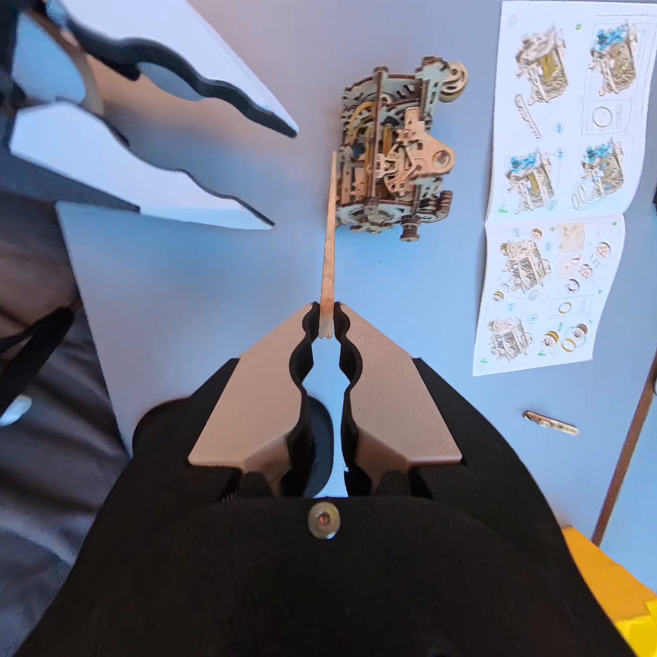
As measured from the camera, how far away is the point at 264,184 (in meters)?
0.214

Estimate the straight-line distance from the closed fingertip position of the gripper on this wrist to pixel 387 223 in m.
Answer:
0.077

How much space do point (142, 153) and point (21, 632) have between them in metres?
0.339

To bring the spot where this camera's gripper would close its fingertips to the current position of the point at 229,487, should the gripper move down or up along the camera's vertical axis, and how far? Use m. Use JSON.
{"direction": "down", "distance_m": 0.048}

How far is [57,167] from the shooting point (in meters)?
0.105

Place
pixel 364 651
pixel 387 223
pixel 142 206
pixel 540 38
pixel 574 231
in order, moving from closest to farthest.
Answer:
pixel 364 651
pixel 142 206
pixel 387 223
pixel 540 38
pixel 574 231

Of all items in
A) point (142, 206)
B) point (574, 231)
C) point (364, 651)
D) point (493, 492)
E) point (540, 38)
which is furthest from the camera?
point (574, 231)

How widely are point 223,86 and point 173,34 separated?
0.071ft

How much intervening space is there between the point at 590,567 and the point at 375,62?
569mm

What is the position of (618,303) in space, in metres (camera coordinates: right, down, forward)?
(0.306, -0.027, 0.292)

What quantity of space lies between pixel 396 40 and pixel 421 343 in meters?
0.239

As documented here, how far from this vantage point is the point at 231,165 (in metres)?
0.207

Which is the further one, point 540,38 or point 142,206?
point 540,38

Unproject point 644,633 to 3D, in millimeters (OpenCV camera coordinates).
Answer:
(359, 346, 313)

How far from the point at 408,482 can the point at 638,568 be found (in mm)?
699

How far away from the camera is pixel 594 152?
0.777ft

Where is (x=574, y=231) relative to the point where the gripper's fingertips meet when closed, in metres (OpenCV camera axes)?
(0.231, -0.077, 0.103)

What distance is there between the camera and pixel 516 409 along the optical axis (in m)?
0.313

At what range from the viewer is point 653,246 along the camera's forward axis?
10.94 inches

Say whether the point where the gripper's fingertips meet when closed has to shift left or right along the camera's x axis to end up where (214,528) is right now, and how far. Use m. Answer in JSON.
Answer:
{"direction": "left", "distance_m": 0.019}

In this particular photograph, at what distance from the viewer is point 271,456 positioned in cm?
6.7

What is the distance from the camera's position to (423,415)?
7.5 centimetres

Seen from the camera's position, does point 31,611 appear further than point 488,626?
Yes

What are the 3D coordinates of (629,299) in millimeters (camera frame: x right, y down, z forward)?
(319, -31, 292)

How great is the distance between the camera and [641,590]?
30.5 cm

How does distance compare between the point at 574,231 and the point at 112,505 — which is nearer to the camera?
the point at 112,505

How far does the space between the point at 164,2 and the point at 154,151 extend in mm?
112
